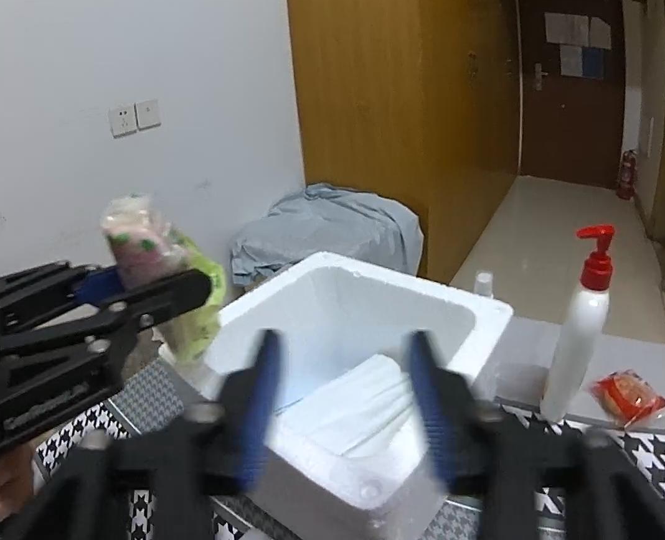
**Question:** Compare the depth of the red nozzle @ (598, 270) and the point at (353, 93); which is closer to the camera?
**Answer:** the red nozzle @ (598, 270)

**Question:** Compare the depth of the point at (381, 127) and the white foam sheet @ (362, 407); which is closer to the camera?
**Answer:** the white foam sheet @ (362, 407)

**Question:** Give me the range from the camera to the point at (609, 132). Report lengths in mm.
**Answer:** 2654mm

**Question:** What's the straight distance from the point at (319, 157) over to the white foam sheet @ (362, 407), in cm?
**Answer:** 145.5cm

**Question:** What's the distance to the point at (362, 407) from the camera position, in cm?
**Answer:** 27.6cm

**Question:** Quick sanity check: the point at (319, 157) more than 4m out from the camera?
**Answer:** no

